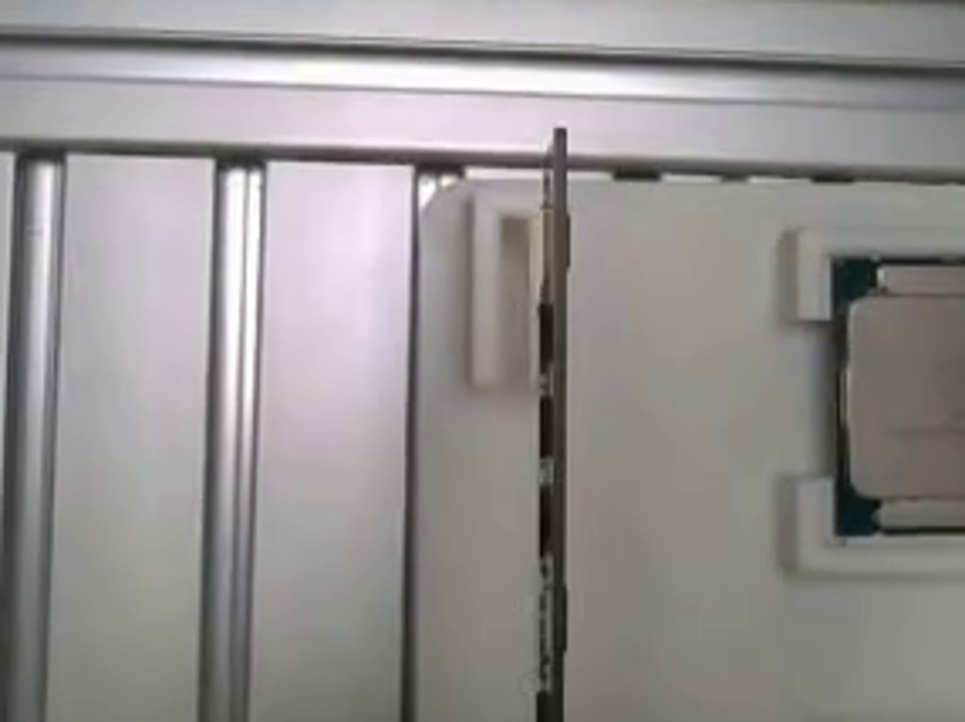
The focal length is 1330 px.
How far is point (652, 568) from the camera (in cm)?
25.2
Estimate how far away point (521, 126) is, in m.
0.26
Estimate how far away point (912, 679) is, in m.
0.25
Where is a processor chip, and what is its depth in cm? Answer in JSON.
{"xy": [956, 386], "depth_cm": 24.4}
